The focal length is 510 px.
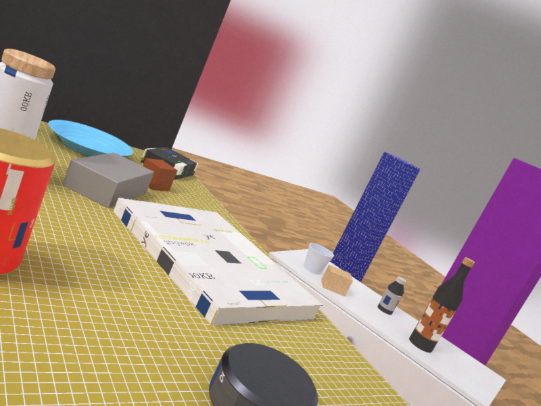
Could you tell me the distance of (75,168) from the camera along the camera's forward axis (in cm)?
67.1

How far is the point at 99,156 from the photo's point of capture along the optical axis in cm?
73.3

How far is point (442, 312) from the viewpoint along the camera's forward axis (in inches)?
58.23

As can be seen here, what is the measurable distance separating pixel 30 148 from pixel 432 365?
1310mm

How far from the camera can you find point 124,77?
3.414 ft

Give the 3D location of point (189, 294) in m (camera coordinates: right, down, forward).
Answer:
(-0.086, 0.097, 0.539)

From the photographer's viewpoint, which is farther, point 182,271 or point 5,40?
point 5,40

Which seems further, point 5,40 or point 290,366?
point 5,40

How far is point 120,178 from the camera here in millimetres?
684

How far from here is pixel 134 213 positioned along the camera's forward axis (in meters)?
0.640

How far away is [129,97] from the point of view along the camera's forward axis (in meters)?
1.064

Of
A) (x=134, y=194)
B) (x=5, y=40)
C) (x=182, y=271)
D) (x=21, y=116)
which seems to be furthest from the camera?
(x=5, y=40)

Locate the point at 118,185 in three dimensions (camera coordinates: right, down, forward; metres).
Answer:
(-0.201, -0.023, 0.669)

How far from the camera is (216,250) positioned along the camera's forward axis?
2.103 feet

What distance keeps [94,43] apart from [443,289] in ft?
3.713

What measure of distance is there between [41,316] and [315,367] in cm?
26.7

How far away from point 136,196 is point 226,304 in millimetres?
307
